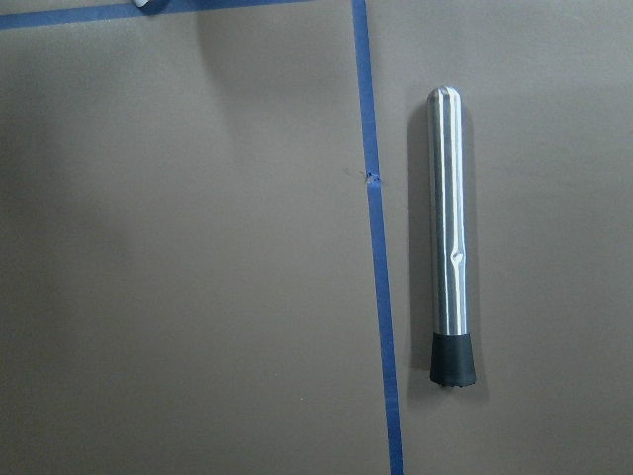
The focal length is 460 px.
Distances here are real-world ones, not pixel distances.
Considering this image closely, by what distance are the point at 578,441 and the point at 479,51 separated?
30.2cm

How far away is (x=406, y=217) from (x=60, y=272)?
0.836 feet

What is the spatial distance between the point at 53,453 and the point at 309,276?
9.12 inches

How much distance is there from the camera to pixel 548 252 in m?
0.34

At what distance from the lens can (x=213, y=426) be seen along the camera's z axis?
1.124 feet

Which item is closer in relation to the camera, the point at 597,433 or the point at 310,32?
the point at 310,32

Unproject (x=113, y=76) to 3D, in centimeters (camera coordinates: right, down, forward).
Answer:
(-14.5, -11.6, 32.6)

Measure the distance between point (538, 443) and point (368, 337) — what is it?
6.07 inches

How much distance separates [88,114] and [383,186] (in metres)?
0.22

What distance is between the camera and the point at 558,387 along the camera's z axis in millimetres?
347

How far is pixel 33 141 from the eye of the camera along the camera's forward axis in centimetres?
32.7

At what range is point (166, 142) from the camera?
12.99 inches

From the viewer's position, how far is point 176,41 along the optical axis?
326mm

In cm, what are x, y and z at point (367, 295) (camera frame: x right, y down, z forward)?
(3.7, 4.1, 34.0)

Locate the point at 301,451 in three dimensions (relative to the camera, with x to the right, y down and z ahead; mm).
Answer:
(-12, 159, 345)

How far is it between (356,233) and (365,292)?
44 millimetres

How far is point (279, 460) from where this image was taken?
345 mm

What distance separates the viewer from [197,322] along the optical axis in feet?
1.11

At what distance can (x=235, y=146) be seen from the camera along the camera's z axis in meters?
0.33
